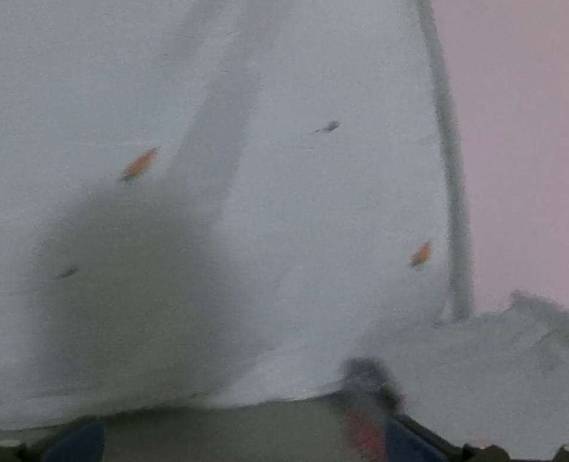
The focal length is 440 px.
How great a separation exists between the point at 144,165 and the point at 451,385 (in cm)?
52.9

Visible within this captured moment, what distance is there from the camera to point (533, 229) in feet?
2.04

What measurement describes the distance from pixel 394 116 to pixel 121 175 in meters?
0.46

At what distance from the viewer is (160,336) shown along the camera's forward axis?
68.8cm

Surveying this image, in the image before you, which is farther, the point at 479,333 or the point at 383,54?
the point at 383,54

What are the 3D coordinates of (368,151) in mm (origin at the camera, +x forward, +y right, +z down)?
(717, 139, -136)

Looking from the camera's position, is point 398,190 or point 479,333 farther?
point 398,190

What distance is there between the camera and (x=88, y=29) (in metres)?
0.62

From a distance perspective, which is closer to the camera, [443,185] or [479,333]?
[479,333]

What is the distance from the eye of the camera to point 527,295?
0.64m

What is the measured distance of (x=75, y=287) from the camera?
2.119ft

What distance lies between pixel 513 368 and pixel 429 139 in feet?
1.42

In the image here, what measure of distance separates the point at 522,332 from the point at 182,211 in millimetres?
528

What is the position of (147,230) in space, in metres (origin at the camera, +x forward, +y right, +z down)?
(0.658, -0.212, -0.004)

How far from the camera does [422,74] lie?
72.8 cm

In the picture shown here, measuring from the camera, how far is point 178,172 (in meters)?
0.66

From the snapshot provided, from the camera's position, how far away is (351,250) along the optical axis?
728 millimetres

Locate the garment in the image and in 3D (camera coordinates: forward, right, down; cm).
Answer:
(528,367), at (44.7, 29.7, 14.9)
